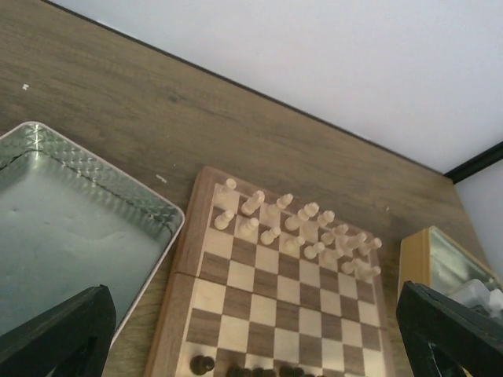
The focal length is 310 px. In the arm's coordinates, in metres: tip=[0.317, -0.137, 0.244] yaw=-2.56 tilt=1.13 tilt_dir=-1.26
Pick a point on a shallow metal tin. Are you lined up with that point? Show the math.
Shallow metal tin: pixel (82, 225)
Where the gripper would land if lowered vertically: (123, 372)
Error right in the picture ≈ -0.069 m
Error up in the picture ≈ 0.124 m
Picture right, in the arm's axes = (cos(yaw), sin(yaw)) = (cos(-2.56), sin(-2.56)) = (-0.836, -0.549)
Picture up, in the arm's axes = (-sin(yaw), cos(yaw)) = (0.549, -0.836)
Move = error right × picture right + error up × picture up = -0.069 × (-0.836, -0.549) + 0.124 × (0.549, -0.836) = (0.126, -0.066) m
Goal = tip + move = (0.317, -0.137) + (0.126, -0.066) = (0.443, -0.203) m
Distance to move = √(0.126² + (-0.066)²) = 0.142 m
Lined up (within 0.02 m)? 0.142 ≥ 0.02, so no
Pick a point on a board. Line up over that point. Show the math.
Board: pixel (250, 304)
Where the gripper would land if lowered vertically: (123, 372)
Error right in the picture ≈ 0.111 m
Error up in the picture ≈ 0.066 m
Picture right, in the arm's axes = (cos(yaw), sin(yaw)) = (cos(-2.56), sin(-2.56)) = (-0.836, -0.549)
Picture up, in the arm's axes = (-sin(yaw), cos(yaw)) = (0.549, -0.836)
Move = error right × picture right + error up × picture up = 0.111 × (-0.836, -0.549) + 0.066 × (0.549, -0.836) = (-0.057, -0.116) m
Goal = tip + move = (0.317, -0.137) + (-0.057, -0.116) = (0.260, -0.253) m
Distance to move = √((-0.057)² + (-0.116)²) = 0.129 m
Lined up to begin with (within 0.02 m)? 0.129 ≥ 0.02, so no
